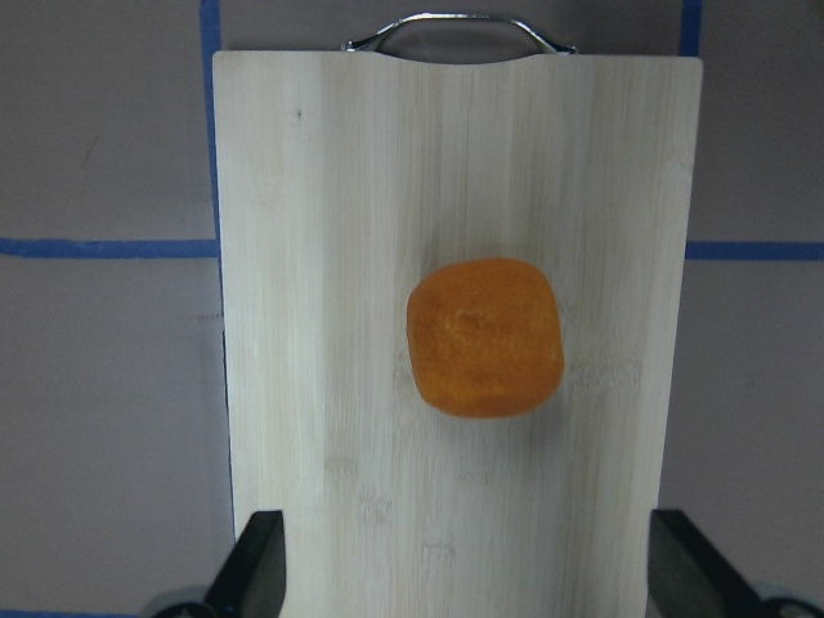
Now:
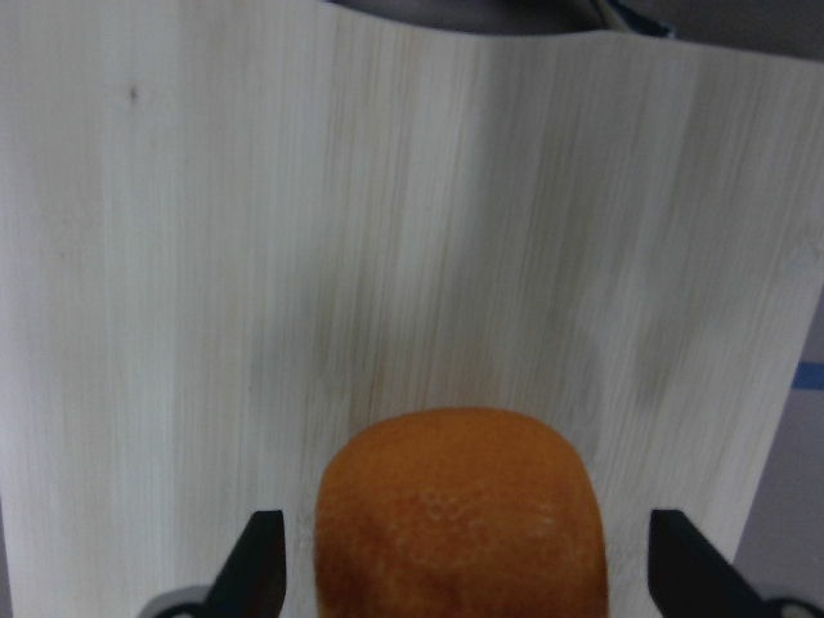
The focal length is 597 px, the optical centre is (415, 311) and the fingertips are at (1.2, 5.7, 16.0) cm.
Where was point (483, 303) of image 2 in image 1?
[490, 210]
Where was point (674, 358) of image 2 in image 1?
[607, 236]
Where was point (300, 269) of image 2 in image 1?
[388, 200]
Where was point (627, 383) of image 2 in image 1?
[581, 254]
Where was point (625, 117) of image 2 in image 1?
[556, 98]
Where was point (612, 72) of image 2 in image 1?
[545, 75]
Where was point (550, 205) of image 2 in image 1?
[521, 152]
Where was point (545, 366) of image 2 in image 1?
[530, 246]
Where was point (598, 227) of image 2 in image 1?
[550, 162]
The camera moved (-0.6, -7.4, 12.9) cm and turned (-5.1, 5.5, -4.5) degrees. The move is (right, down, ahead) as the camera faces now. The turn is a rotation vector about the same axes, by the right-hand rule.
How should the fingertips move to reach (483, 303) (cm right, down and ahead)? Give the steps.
In image 1: (490, 210)
Lens distortion: small
Without the rotation = (490, 210) rotated by (5.1, -5.5, 4.5) degrees = (443, 159)
Disparity in y = 159 - 303 = -144 px
Pixels from centre = 159 - 311 = -152 px
Depth = (focal length * move down - pixels from centre * move ahead) / disparity = (597 * (-7.4) - (-152) * 12.9) / (-144) = (-4417.8 - (-1960.8)) / (-144) = -2457 / (-144) = 17.1 cm
Right of the camera = (x - centre x) * depth / focal length = (483 - 415) * 17.1 / 597 = 1.9 cm
Down from the camera = (y - centre y) * depth / focal length = (303 - 311) * 17.1 / 597 = -0.2 cm
Offset = (right, down, depth) - fingertips = (1.9, -0.2, 17.1) - (1.2, 5.7, 16.0) = (0.7, -5.9, 1.1) cm
Would the fingertips close on that exact spot? no
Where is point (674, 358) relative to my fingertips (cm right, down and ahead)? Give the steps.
In image 1: (607, 236)
Lens distortion: small
Without the rotation = (607, 236) rotated by (5.1, -5.5, 4.5) degrees = (555, 197)
Disparity in y = 197 - 358 = -161 px
Pixels from centre = 197 - 311 = -114 px
Depth = (focal length * move down - pixels from centre * move ahead) / disparity = (597 * (-7.4) - (-114) * 12.9) / (-161) = (-4417.8 - (-1470.6)) / (-161) = -2947.2 / (-161) = 18.3 cm
Right of the camera = (x - centre x) * depth / focal length = (674 - 415) * 18.3 / 597 = 7.9 cm
Down from the camera = (y - centre y) * depth / focal length = (358 - 311) * 18.3 / 597 = 1.4 cm
Offset = (right, down, depth) - fingertips = (7.9, 1.4, 18.3) - (1.2, 5.7, 16.0) = (6.7, -4.3, 2.3) cm
Would the fingertips close on that exact spot? no
